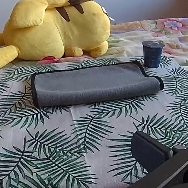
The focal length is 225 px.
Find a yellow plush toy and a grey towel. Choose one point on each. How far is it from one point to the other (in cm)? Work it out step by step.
Yellow plush toy: pixel (58, 31), depth: about 75.8 cm
Grey towel: pixel (93, 85), depth: about 51.2 cm
Gap in the image plane: about 19.9 cm
Depth gap = 75.8 - 51.2 = 24.6 cm
Distance = sqrt(gap in the image plane^2 + depth gap^2) = sqrt(19.9^2 + 24.6^2) = 31.6 cm
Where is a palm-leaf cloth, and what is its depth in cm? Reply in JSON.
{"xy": [82, 144], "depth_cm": 35.7}
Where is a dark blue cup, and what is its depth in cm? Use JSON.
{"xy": [152, 52], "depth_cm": 59.5}
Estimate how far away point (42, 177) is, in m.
0.294
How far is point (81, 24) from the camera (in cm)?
75.5
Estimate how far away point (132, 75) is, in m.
0.555
